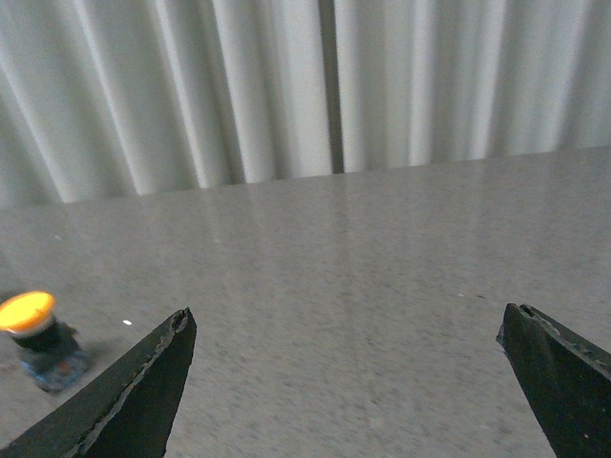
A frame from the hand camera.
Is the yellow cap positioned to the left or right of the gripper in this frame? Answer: left
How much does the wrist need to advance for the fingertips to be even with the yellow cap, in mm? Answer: 134 mm
